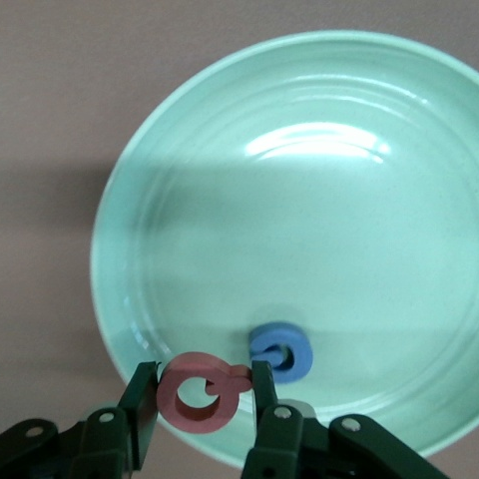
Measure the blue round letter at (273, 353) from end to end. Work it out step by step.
Real span ≈ 3.0 cm
Endpoints: (250, 353), (312, 353)
Apparent span = 312 - 250 = 62 px
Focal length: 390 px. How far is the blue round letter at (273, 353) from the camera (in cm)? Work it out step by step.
Depth = focal length × real span / apparent span = 390 × 3.0 / 62 = 18.9 cm
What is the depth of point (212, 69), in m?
0.143
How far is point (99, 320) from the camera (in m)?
0.169
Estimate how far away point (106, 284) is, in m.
0.170
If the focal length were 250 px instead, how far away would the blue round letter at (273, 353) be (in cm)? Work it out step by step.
Depth = focal length × real span / apparent span = 250 × 3.0 / 62 = 12.1 cm
